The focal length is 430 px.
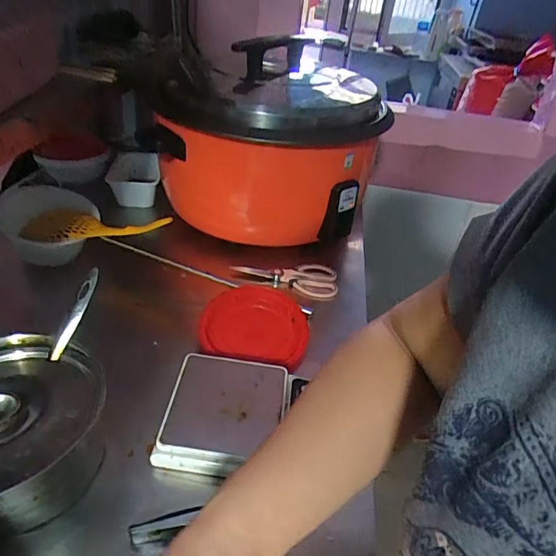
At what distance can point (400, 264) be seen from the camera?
132.7 centimetres

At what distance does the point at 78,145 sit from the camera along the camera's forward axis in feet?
4.271

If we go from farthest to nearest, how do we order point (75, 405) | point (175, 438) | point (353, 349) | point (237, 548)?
point (175, 438)
point (75, 405)
point (353, 349)
point (237, 548)

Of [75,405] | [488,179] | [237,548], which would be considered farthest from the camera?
[488,179]

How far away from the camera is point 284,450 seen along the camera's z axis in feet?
0.973

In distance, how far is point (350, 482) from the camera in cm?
29.9

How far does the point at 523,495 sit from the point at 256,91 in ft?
2.422

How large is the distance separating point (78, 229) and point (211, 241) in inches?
9.80

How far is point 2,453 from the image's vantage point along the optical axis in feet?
1.261

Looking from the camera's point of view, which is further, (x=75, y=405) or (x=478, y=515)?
(x=75, y=405)

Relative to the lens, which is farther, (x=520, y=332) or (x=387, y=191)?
(x=387, y=191)

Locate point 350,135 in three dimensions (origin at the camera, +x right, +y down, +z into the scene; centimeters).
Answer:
(12.5, -24.4, 73.3)

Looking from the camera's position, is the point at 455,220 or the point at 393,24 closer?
the point at 455,220

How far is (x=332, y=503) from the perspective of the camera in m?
0.294

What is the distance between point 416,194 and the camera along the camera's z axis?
1137 millimetres

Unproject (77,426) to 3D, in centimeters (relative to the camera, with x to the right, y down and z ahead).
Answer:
(-19.3, 14.2, 41.1)

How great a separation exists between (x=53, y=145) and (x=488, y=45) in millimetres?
1747

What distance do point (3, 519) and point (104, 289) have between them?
413mm

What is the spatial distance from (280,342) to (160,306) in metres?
0.273

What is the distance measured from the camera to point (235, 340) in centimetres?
65.6

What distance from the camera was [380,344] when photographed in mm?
343

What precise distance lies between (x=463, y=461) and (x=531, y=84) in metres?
1.761

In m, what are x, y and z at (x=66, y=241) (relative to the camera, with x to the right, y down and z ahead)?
(-0.366, -0.063, 0.738)
